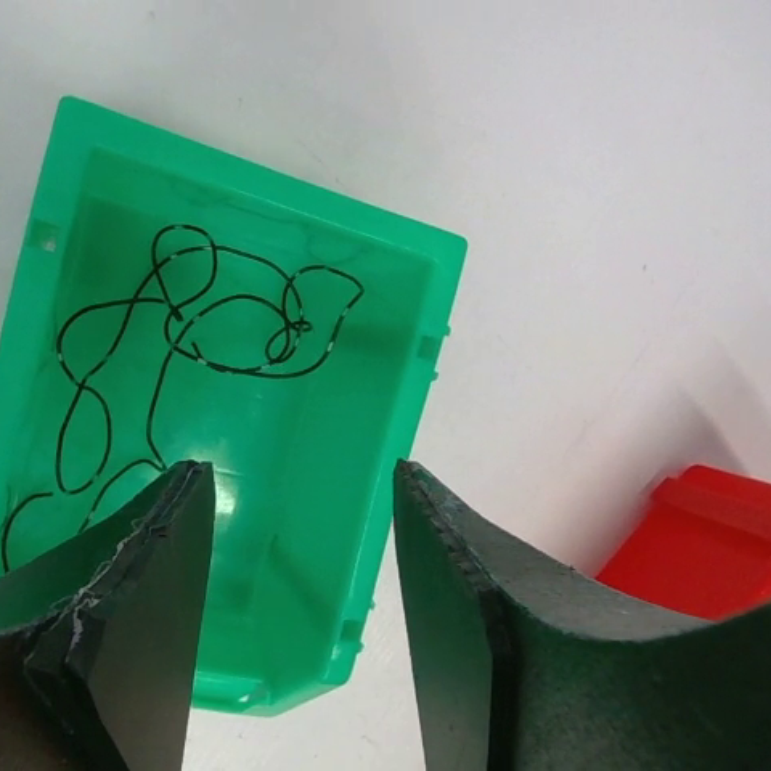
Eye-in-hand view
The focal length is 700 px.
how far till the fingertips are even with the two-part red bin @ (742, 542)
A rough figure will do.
6 centimeters
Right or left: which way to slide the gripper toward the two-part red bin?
right
